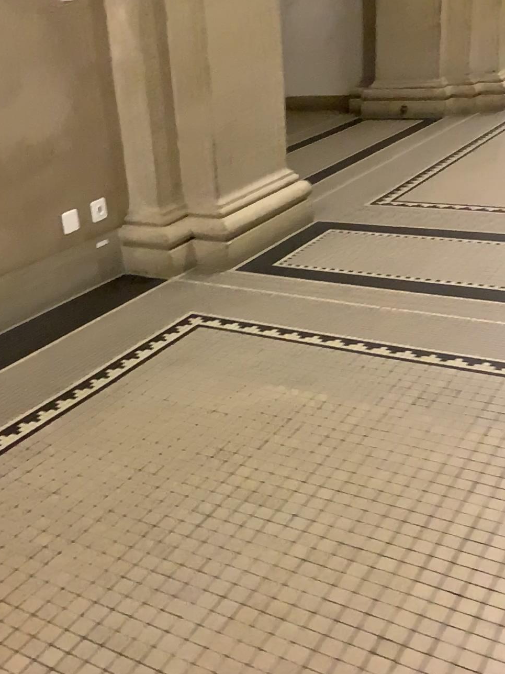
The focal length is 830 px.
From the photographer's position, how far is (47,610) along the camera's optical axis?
162cm

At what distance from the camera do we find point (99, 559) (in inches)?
69.5

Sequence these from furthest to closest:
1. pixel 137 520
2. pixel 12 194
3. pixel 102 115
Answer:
pixel 102 115, pixel 12 194, pixel 137 520

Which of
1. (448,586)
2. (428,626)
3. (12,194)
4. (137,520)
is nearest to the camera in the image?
(428,626)

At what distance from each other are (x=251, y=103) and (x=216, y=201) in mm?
445

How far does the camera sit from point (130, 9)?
3336mm

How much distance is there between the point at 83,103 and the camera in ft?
10.8

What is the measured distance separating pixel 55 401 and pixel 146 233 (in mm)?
1234

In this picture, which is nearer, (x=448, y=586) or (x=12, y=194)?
(x=448, y=586)

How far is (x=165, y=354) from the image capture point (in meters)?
2.76

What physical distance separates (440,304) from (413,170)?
7.25 ft

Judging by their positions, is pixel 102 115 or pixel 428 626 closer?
pixel 428 626

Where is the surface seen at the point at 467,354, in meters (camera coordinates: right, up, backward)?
(0.66, -0.06, -2.60)

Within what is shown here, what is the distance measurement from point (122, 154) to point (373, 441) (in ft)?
6.30

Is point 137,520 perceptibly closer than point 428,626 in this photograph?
No

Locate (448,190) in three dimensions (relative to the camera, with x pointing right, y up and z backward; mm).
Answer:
(1043, 783, -4554)

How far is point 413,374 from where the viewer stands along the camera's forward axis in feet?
8.21

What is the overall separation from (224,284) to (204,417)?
1133mm

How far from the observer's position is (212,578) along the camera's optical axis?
5.55ft

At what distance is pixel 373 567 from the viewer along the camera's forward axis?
1697mm

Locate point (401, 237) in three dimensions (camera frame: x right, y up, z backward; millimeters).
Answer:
(670, 450, -3838)

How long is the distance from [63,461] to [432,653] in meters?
1.09

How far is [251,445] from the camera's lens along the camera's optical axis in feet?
7.12
